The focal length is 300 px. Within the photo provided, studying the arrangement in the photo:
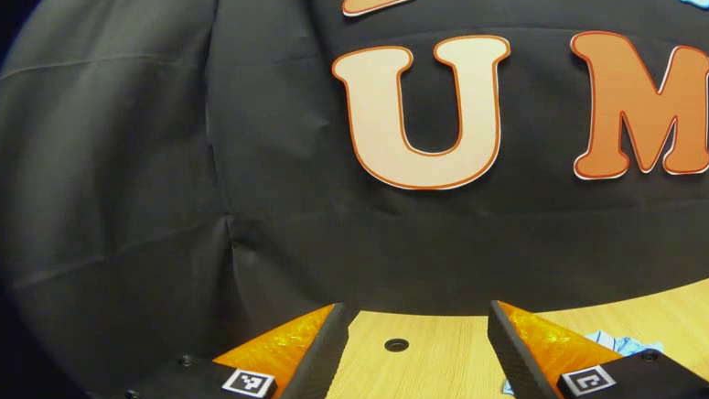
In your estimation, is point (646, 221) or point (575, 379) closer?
point (575, 379)

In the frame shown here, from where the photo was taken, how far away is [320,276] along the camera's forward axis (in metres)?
0.666

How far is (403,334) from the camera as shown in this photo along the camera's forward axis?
670 mm

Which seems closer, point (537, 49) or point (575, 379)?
point (575, 379)

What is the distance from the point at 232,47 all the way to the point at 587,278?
97.3 cm

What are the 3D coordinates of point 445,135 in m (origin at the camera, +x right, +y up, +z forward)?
(0.159, 0.129, 0.489)

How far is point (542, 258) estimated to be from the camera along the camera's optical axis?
0.479 m

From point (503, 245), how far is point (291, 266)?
0.466 metres

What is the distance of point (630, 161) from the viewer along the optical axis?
1.135ft

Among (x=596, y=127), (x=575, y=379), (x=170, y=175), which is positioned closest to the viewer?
(x=575, y=379)

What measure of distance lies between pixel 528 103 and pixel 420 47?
0.226 meters

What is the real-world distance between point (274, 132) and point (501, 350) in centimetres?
59.9

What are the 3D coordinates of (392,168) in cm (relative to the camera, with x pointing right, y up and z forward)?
(7.2, 6.6, 54.9)

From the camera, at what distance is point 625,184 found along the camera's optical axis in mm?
365

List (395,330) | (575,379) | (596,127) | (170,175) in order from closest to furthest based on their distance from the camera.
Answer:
(575,379) < (596,127) < (170,175) < (395,330)

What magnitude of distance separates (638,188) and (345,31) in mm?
682

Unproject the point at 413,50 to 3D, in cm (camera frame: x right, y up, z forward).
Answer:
(9.6, 30.6, 46.0)

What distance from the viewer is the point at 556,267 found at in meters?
0.470

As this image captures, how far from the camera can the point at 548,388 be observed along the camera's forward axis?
2.27 inches

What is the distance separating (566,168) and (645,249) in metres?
0.298

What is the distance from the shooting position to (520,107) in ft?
1.355

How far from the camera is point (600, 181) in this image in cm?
38.8

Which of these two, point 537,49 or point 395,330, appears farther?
point 395,330
